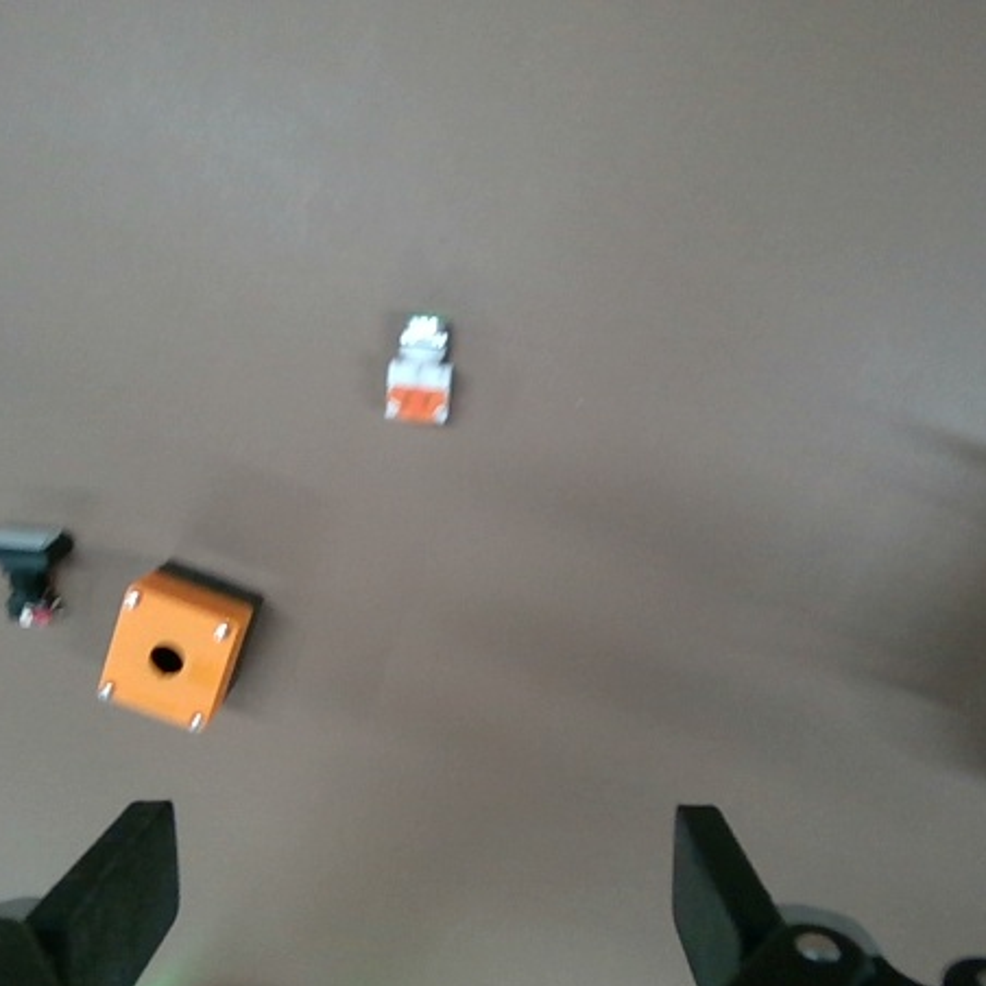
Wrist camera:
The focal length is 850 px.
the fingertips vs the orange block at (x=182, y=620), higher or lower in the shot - Lower
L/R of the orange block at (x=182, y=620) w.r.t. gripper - Left
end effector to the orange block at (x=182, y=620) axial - 0.35 m
